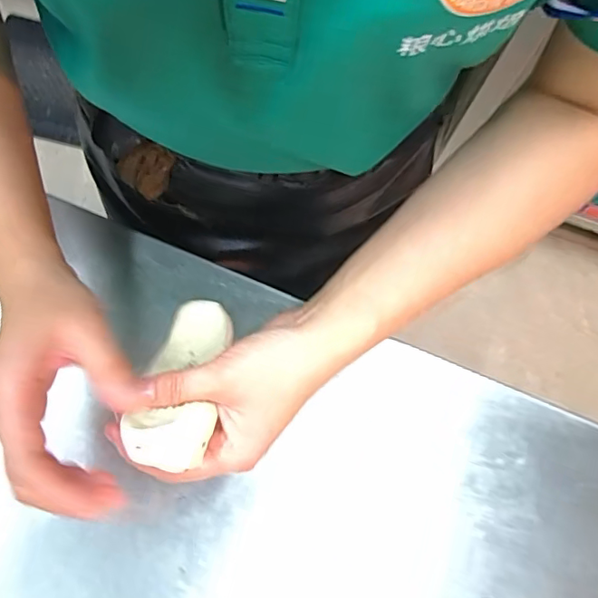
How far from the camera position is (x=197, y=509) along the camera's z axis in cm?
37.0

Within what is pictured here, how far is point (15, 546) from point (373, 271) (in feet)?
0.986

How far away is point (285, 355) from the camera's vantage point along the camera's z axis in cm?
28.7

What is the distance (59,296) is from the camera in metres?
0.267

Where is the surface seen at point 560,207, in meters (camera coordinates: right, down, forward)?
(0.144, -0.053, 0.319)

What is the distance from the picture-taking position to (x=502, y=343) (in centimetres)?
138.5

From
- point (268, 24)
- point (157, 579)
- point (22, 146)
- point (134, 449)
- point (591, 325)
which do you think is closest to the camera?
point (268, 24)

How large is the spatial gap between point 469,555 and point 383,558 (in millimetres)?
55

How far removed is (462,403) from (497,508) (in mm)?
72

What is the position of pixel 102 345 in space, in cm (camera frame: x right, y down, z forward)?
(-10.3, 2.4, 25.7)

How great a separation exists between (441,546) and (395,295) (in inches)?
7.41

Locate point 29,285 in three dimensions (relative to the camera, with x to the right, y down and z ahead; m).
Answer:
(-0.152, -0.008, 0.273)

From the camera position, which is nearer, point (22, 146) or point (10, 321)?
point (10, 321)

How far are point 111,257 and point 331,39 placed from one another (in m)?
0.272

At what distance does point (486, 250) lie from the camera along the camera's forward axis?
1.020 ft

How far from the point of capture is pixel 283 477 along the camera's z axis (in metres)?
0.393

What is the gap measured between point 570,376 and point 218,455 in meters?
1.314

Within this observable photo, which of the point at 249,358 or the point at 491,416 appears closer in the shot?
the point at 249,358

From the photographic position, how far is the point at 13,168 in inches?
11.40

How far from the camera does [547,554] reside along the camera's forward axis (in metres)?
0.375

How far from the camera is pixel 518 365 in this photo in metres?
1.382

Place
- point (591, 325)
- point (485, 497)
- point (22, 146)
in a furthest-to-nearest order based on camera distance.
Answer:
point (591, 325) → point (485, 497) → point (22, 146)

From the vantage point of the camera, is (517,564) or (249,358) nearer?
(249,358)
